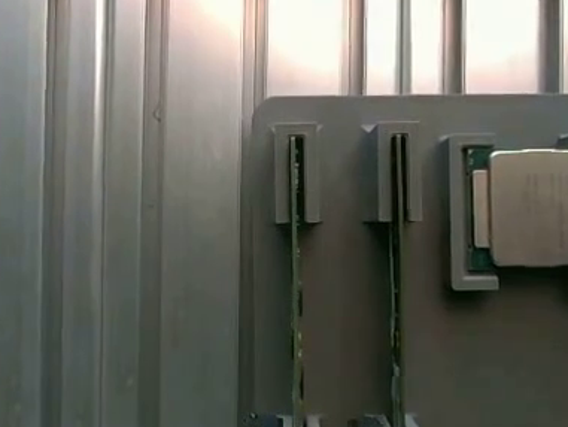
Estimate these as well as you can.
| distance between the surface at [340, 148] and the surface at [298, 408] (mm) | 99 |
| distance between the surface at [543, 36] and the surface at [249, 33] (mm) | 120 |
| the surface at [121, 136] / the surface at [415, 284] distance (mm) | 130 |
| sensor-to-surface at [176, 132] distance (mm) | 236 |
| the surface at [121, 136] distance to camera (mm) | 236 |
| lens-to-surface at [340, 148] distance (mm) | 229 |
